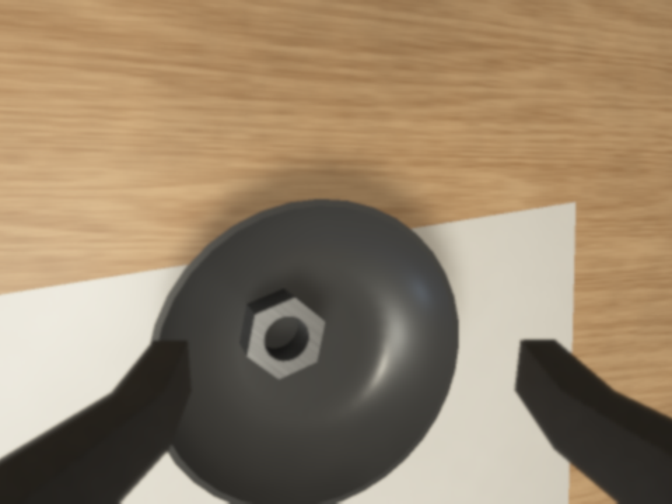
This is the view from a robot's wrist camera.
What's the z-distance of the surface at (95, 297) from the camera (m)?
0.227 m.
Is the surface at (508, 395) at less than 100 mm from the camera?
No.
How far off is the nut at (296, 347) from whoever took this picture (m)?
0.251 m.
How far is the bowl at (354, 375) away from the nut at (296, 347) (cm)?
4.1 cm.
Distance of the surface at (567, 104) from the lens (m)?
0.297 m.
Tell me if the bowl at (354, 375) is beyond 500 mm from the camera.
No.
